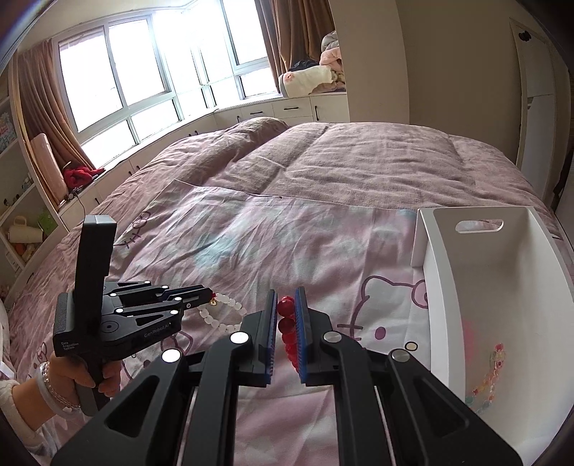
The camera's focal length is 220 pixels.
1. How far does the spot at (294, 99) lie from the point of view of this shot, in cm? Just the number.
154.5
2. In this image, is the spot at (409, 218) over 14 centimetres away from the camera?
Yes
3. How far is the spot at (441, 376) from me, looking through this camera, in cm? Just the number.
12.9
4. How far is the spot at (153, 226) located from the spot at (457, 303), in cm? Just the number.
55.2
